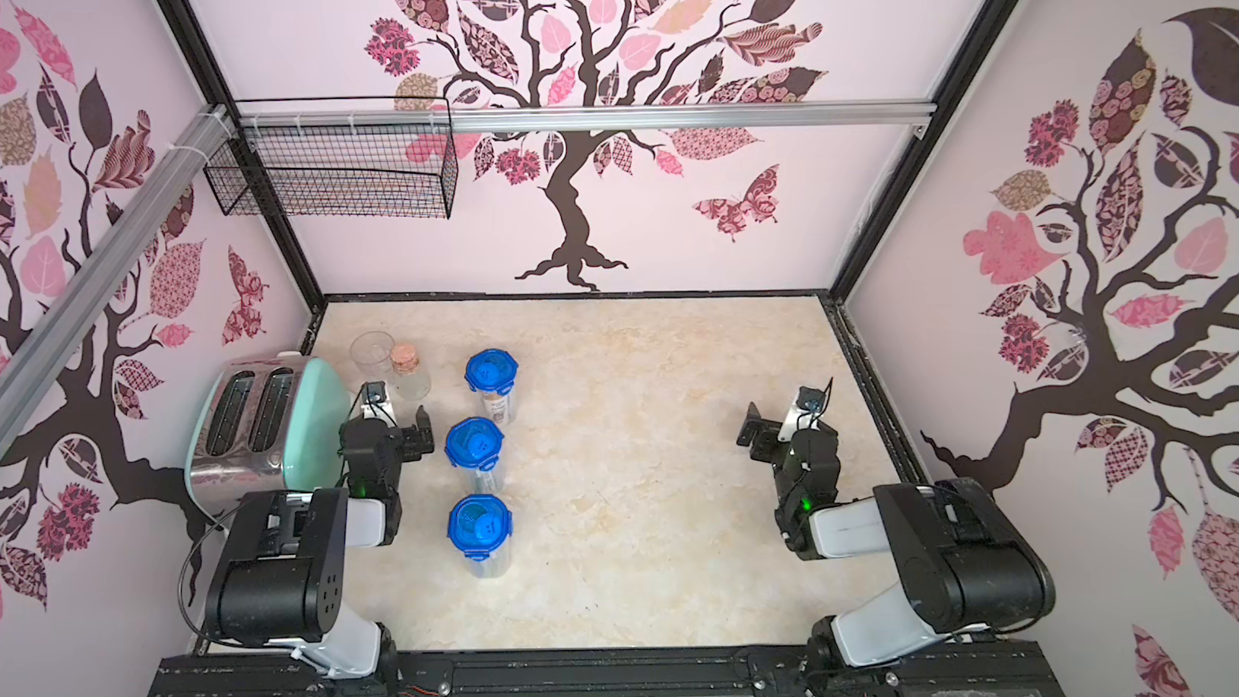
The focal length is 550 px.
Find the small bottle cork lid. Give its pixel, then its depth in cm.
(405, 358), 99.1 cm
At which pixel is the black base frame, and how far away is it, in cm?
(736, 685), 76.4 cm
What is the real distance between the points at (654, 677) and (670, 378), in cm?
51.9
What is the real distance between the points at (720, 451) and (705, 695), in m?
0.390
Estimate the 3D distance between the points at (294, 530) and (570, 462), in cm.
52.9
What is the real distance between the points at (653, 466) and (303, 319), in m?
0.838
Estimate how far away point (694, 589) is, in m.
0.845
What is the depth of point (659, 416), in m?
1.044
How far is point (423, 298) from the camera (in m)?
1.252
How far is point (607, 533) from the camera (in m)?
0.898
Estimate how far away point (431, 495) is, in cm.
94.5
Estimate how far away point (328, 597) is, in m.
0.483
